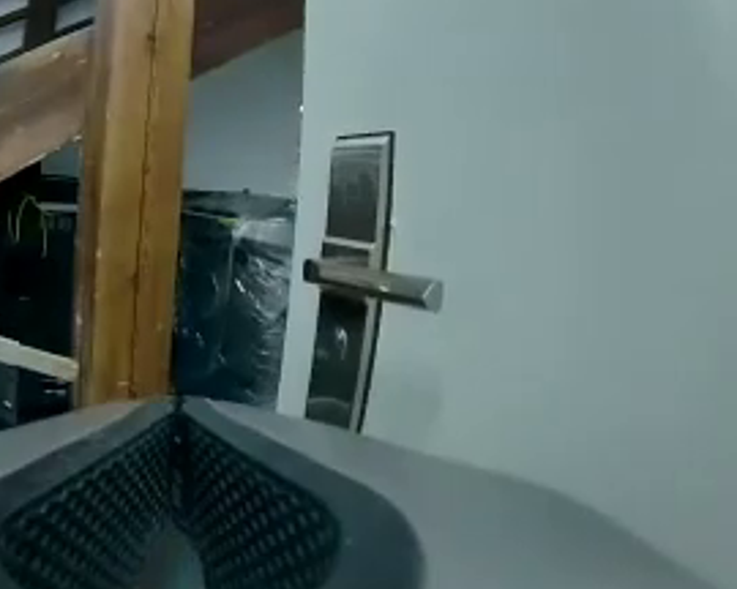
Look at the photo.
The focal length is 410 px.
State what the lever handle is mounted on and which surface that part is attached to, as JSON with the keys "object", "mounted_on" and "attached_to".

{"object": "lever handle", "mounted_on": "tall lock plate", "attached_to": "pale door"}

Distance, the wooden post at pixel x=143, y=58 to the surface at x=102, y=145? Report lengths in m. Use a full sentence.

Taking depth into account, the wooden post at pixel x=143, y=58 and the surface at x=102, y=145 are 0.173 metres apart.

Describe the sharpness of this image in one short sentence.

The image is rather soft and slightly blurry.

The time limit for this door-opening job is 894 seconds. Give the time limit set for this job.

The time limit is 894 seconds.

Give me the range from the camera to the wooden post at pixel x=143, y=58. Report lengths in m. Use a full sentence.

The camera depth at the wooden post at pixel x=143, y=58 is 0.544 metres.

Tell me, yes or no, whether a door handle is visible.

Yes, one is visible.

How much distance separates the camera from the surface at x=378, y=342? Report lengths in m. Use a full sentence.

From the viewpoint of this photo, the surface at x=378, y=342 is 0.421 metres away.

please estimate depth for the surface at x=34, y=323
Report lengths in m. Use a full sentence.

Judging by eye, the surface at x=34, y=323 is 1.004 metres from the camera.

